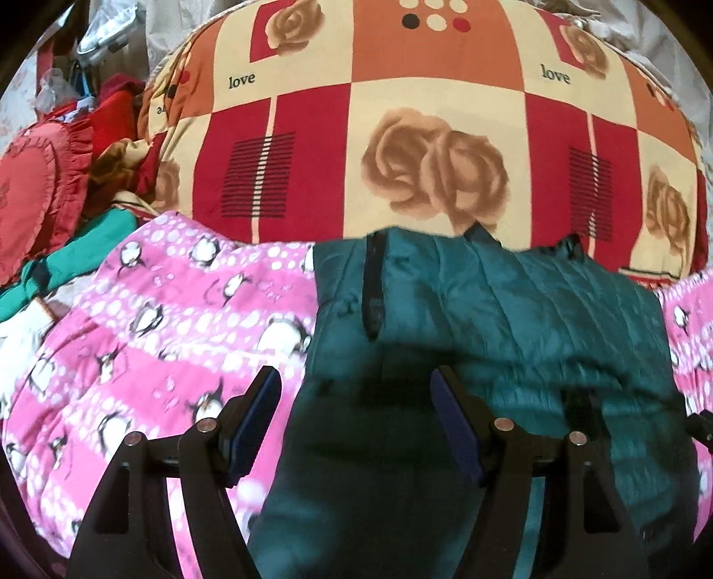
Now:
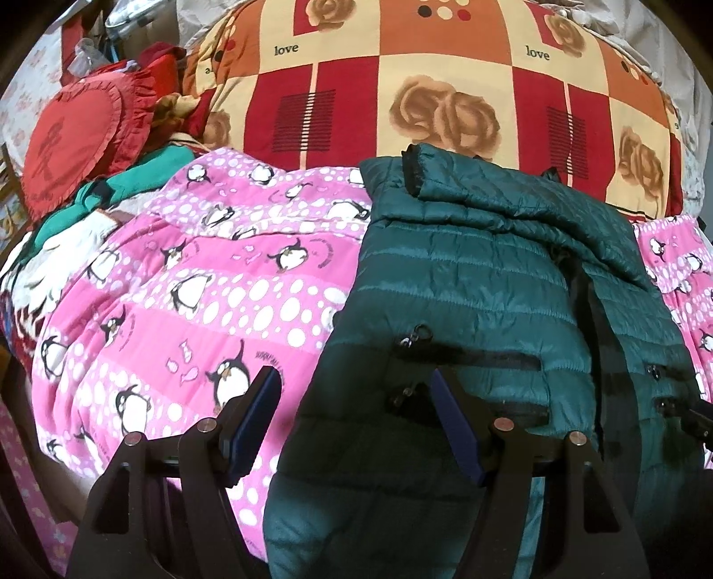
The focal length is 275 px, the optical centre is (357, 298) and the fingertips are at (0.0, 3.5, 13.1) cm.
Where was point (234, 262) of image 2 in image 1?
[155, 401]
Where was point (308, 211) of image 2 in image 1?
[236, 336]
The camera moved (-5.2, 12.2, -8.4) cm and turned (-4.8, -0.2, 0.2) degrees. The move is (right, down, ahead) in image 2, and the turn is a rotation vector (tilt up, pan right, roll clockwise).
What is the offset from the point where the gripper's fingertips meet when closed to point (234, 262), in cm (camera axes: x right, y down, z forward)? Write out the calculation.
Match in image 1: (155, 401)
Lens distortion: too large to triangulate
Depth ≈ 28.1 cm
Right of the camera ≈ -13.6 cm
Down from the camera ≈ -4.0 cm
Offset = (right, down, depth) − fingertips = (-13.6, -4.0, 28.1) − (0.0, 3.5, 13.1) = (-13.6, -7.5, 15.0) cm
Between the fingers? no
